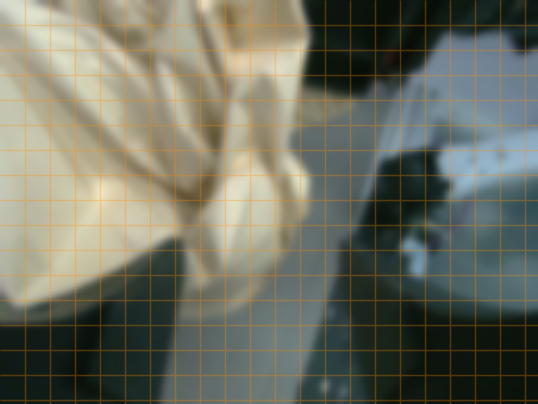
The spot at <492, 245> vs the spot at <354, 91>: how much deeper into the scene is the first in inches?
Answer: 15.1 inches
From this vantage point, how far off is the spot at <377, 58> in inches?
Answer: 6.4 inches
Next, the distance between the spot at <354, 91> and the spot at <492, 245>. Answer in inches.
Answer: 20.7 inches
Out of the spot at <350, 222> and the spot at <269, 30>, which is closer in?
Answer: The spot at <269, 30>
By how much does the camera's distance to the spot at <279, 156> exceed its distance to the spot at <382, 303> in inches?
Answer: 1.9 inches
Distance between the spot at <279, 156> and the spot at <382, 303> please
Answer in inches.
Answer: 2.9 inches
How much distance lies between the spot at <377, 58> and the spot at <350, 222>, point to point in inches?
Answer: 15.4 inches
